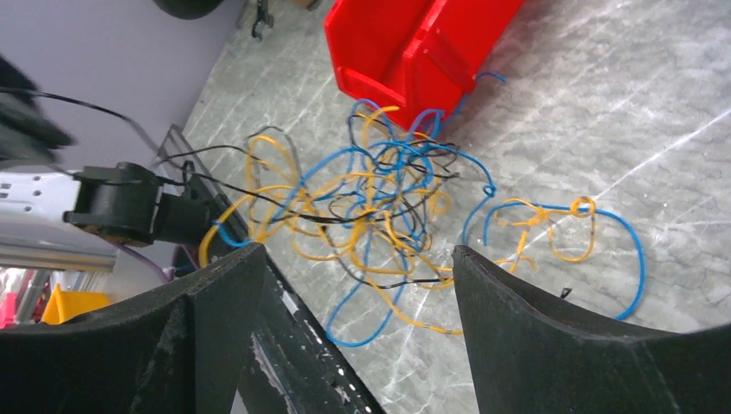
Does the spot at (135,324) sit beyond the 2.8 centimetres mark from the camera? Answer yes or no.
Yes.
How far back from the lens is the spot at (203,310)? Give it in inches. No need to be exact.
4
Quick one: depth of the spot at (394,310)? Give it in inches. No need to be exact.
12
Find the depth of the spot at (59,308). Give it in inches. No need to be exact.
24
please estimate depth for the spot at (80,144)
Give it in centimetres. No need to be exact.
63
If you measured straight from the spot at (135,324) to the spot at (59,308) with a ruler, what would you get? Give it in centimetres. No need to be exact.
73
